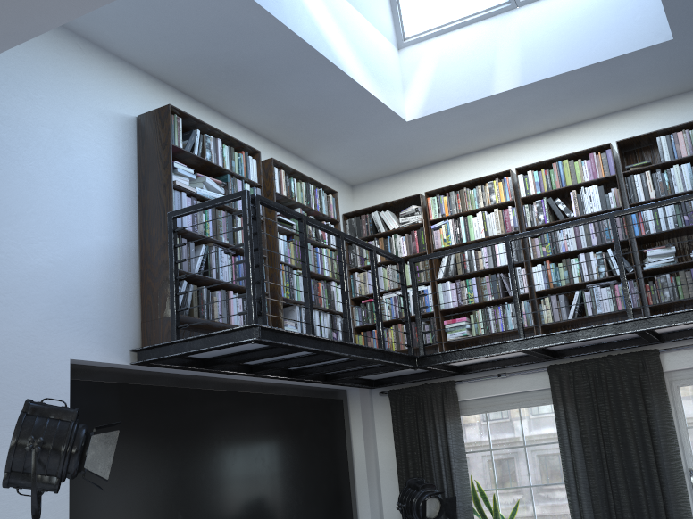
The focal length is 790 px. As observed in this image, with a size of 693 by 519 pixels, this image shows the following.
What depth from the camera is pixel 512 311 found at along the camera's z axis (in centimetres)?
683

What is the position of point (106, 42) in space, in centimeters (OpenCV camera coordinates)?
(-157, -143, 528)

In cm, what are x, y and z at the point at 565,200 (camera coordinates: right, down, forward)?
(197, -53, 703)

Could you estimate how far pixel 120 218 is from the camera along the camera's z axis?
5.15m

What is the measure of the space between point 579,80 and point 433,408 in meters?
3.15

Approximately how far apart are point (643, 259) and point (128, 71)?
14.2ft

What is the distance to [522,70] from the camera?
6352 millimetres

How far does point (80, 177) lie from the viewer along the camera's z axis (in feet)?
16.2

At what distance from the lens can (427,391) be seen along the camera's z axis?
7.25m

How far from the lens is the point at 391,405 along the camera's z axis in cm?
742

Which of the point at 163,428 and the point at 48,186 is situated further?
the point at 163,428

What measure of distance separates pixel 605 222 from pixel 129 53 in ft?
13.0

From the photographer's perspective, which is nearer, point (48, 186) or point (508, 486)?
point (48, 186)

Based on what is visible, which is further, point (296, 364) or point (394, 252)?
point (394, 252)

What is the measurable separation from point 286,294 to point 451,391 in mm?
1953

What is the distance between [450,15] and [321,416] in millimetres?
3649

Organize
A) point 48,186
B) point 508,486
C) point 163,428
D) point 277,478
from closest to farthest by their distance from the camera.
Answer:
point 48,186
point 163,428
point 277,478
point 508,486

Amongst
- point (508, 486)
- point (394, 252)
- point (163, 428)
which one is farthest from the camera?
point (394, 252)

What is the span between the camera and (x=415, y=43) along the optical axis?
6909 mm

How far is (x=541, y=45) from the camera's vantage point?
20.7ft

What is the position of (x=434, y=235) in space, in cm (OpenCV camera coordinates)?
(82, -22, 735)

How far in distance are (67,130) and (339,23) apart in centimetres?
222

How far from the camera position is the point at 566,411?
6564mm
